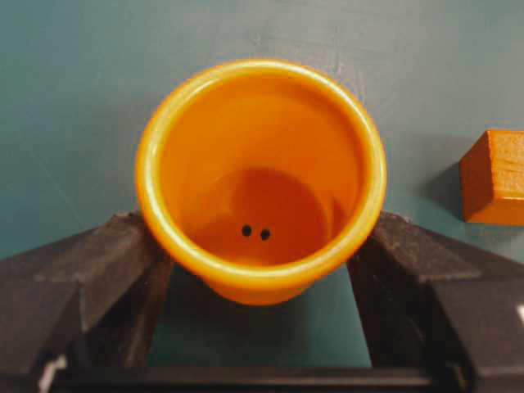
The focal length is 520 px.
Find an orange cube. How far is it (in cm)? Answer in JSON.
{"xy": [494, 176], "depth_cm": 16.5}
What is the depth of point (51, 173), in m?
0.192
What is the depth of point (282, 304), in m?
0.172
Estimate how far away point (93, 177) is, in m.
0.191
